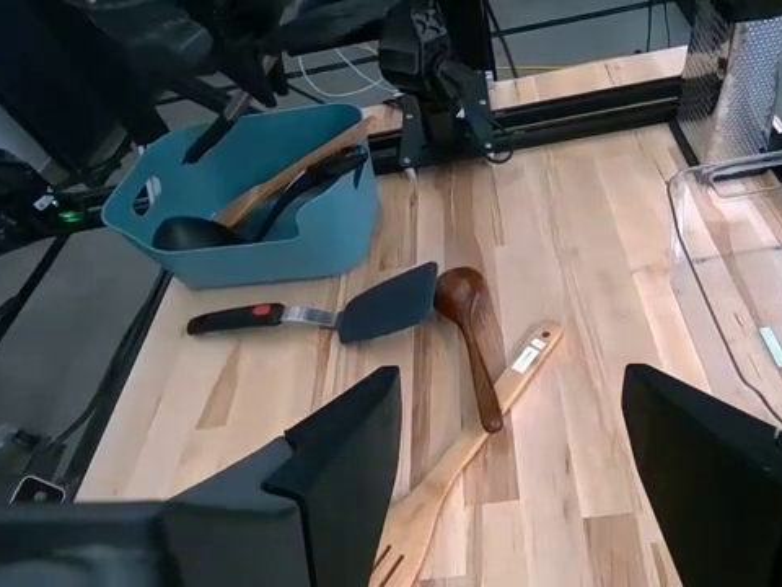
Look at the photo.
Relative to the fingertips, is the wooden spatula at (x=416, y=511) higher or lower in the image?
In the image, the wooden spatula at (x=416, y=511) appears lower than the fingertips.
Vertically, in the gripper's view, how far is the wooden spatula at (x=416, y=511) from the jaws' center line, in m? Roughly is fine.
0.24 metres down in the tool frame.
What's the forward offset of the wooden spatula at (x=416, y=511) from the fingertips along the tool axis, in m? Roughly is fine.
0.23 metres from the fingertips.
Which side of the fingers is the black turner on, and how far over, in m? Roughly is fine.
Something like 0.09 metres left.
